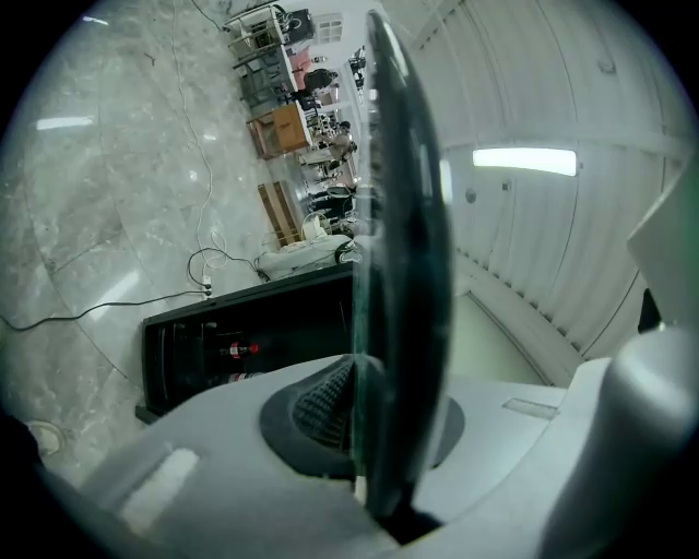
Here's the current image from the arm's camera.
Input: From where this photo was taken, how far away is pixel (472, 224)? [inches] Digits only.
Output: 87.7
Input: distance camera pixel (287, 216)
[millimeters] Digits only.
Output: 2306
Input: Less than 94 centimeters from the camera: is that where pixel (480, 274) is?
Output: no
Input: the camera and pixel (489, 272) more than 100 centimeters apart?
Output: yes
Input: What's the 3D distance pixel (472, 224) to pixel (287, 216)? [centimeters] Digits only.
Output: 289.8
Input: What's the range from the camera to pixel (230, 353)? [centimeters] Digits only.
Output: 45.1
